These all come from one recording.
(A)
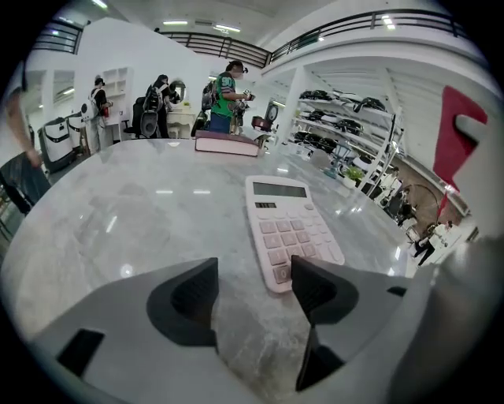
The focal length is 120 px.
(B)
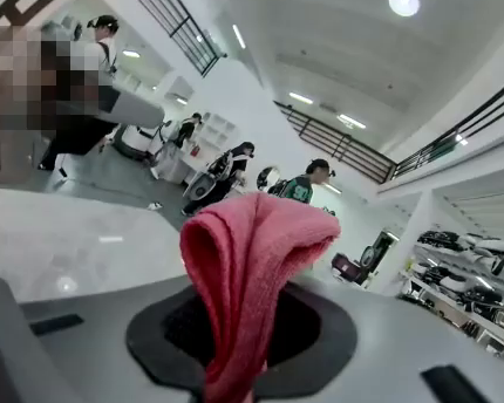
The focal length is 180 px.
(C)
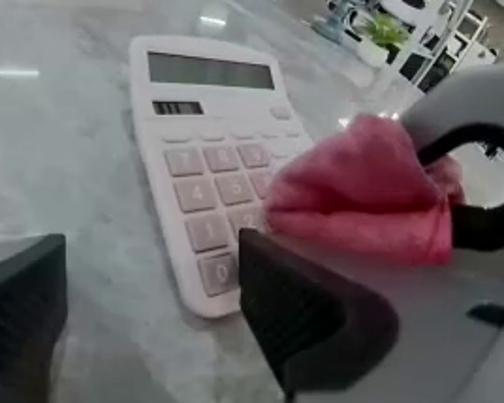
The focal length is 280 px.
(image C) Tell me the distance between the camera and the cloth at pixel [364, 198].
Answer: I'd estimate 12.8 cm.
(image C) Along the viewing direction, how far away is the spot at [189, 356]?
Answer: 11.2 cm from the camera.
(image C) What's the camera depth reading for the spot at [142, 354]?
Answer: That's 10.2 cm.
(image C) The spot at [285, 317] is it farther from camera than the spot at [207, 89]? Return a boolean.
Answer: False
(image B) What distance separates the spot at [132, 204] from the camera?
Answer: 206.6 cm.
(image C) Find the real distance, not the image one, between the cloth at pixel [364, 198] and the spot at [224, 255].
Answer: The distance is about 6.2 cm.
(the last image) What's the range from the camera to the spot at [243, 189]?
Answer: I'd estimate 14.8 cm.
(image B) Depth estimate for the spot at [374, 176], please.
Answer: Approximately 432.7 cm.
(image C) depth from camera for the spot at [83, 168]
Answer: The camera is 12.5 cm from the spot at [83, 168].
